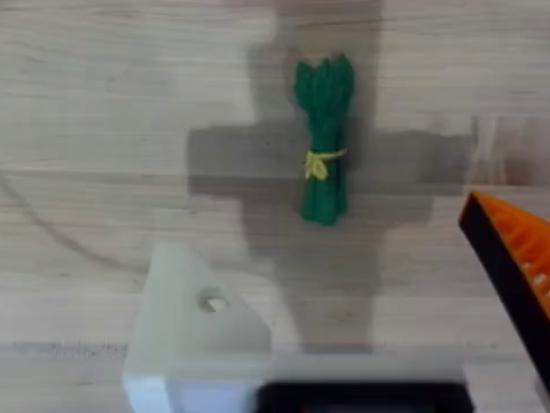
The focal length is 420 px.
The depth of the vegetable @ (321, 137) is 236 mm.
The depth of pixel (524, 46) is 257 mm.
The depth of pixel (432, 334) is 313 mm.
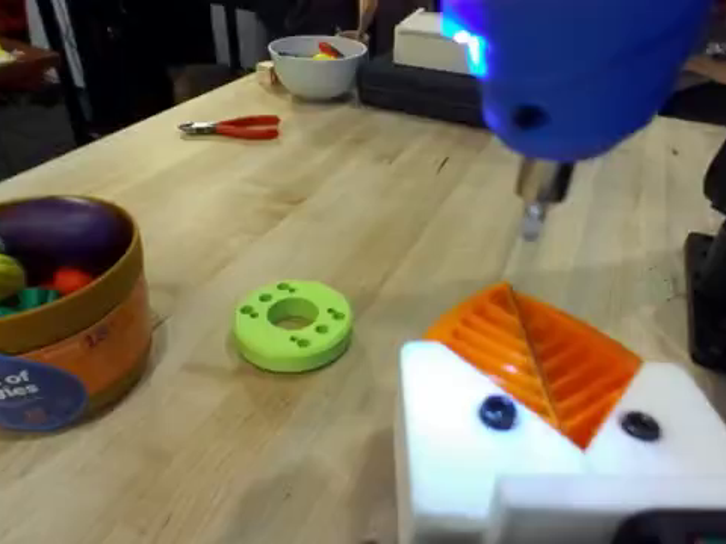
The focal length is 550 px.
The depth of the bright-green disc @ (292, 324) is 424 mm.
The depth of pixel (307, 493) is 312 mm.
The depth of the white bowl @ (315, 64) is 798 mm.
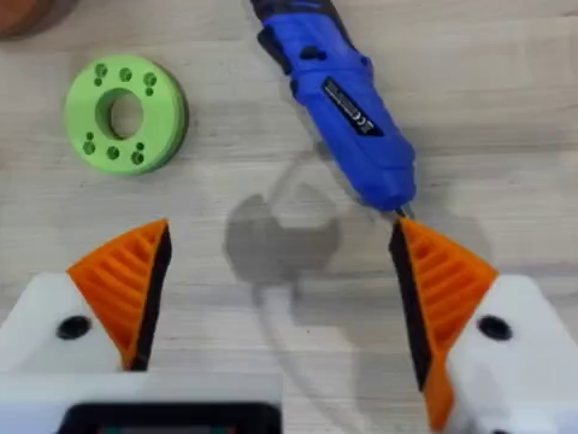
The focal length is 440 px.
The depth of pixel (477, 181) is 321 mm.
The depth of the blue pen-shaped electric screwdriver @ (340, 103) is 272 mm.
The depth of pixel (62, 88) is 342 mm.
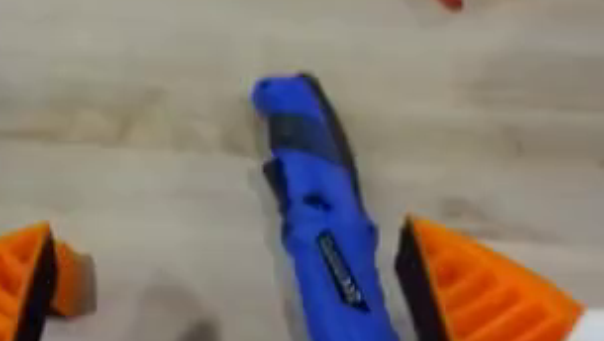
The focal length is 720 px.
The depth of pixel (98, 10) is 496 mm.
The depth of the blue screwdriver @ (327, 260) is 403 mm.
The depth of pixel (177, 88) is 480 mm.
